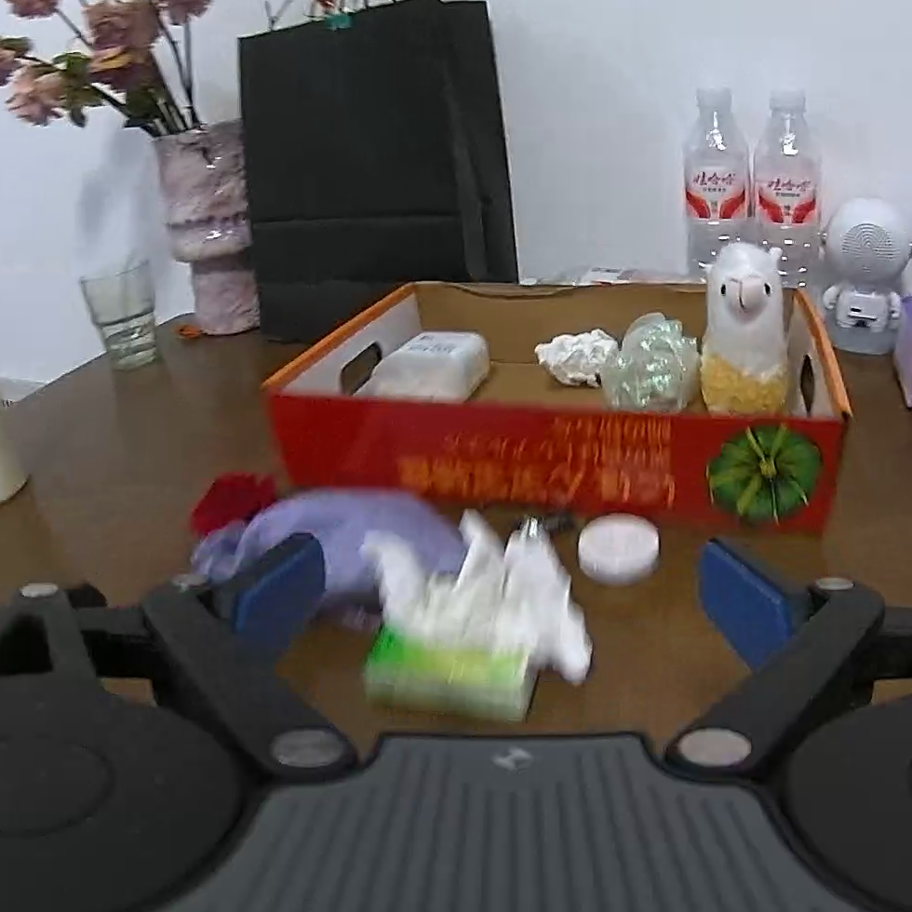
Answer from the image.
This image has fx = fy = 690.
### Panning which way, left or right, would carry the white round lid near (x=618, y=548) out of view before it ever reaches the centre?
left

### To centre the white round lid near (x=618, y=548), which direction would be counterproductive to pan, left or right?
left

